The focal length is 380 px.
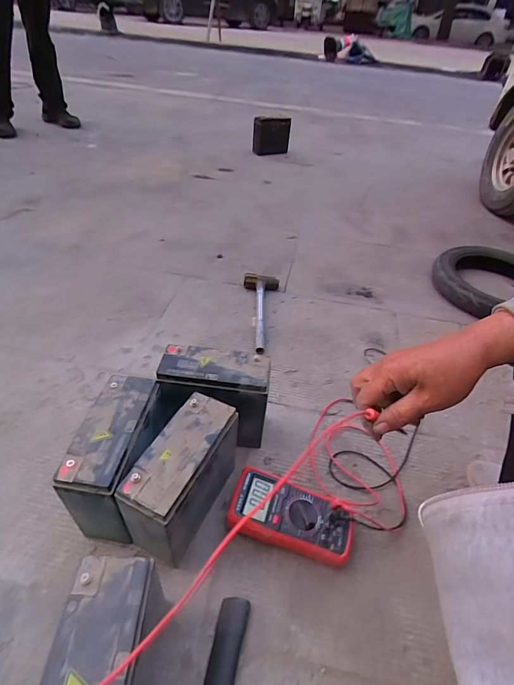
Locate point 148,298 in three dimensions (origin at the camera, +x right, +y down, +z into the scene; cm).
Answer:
(-28.7, -11.6, 99.9)

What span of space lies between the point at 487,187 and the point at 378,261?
922 millimetres

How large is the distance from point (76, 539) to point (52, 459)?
0.485 feet

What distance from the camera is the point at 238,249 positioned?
1209 mm

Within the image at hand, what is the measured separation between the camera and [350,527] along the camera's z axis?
554 millimetres

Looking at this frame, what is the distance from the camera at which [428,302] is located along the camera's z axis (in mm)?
1097

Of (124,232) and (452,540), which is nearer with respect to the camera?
(452,540)

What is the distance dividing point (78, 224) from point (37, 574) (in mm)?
1106

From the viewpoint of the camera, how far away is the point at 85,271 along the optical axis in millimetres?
1068

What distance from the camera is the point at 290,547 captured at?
1.814 feet

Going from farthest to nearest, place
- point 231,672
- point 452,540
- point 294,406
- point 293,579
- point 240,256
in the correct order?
point 240,256
point 294,406
point 293,579
point 231,672
point 452,540

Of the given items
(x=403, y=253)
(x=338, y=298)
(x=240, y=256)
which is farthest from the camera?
(x=403, y=253)

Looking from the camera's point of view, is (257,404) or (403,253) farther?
(403,253)

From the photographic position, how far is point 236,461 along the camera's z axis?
0.658 meters

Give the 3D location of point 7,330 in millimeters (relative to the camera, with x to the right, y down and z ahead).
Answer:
(-568, -28, 861)

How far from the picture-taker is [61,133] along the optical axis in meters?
2.023

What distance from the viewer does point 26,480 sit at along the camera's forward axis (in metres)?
0.607

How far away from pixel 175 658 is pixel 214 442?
0.260 m

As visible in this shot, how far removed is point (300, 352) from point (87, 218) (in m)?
0.972

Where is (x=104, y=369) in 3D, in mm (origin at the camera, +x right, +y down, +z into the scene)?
(-321, 56, 791)

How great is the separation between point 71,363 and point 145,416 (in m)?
0.352

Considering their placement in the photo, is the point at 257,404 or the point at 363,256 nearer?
the point at 257,404

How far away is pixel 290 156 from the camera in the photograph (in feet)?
7.304
